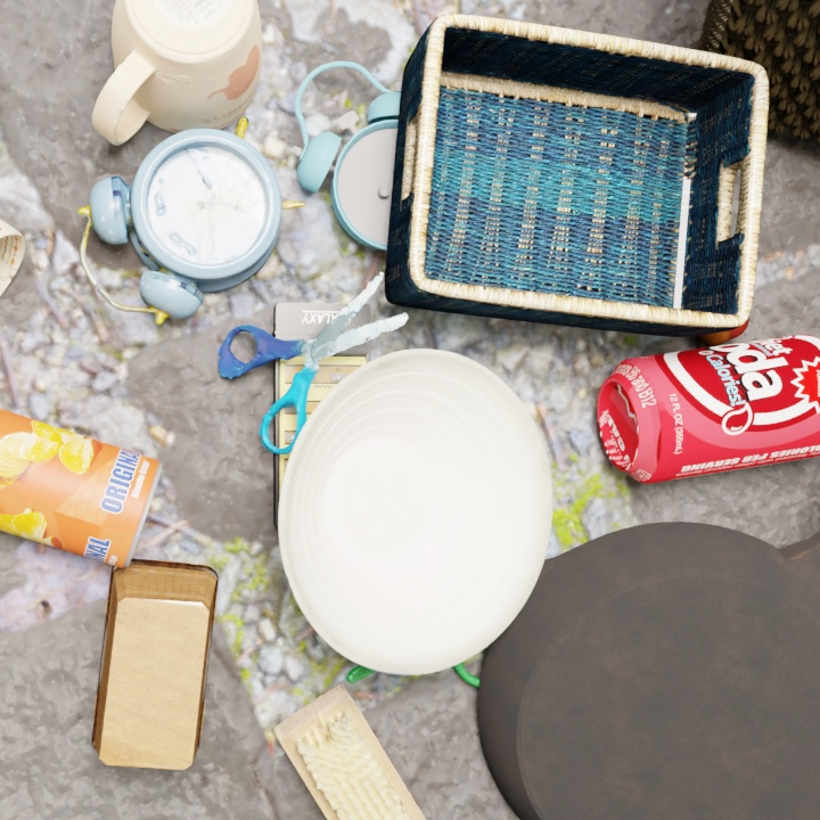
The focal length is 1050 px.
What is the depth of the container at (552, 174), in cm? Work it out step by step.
Edges: (395, 174), (763, 174)
Actual size parallel to the image plane ~ 19.9 cm
Size in pixels = 763 - 395 = 368 px
Depth = focal length * actual size / size in pixels = 1050 * 19.9 / 368 = 56.8 cm
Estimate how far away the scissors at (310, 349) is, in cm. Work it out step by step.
Edges: (219, 373), (383, 275)
Actual size parallel to the image plane ~ 10.5 cm
Size in pixels = sqrt((383 - 219)**2 + (373 - 275)**2) = 191 px
Depth = focal length * actual size / size in pixels = 1050 * 10.5 / 191 = 57.7 cm
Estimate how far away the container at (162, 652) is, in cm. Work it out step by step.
Edges: (165, 561), (143, 768)
Actual size parallel to the image plane ~ 11.5 cm
Size in pixels = sqrt((165 - 143)**2 + (768 - 561)**2) = 208 px
Depth = focal length * actual size / size in pixels = 1050 * 11.5 / 208 = 58.1 cm
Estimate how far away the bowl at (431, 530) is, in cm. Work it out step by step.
Edges: (417, 348), (417, 674)
Actual size parallel to the image plane ~ 18.4 cm
Size in pixels = 674 - 348 = 326 px
Depth = focal length * actual size / size in pixels = 1050 * 18.4 / 326 = 59.3 cm
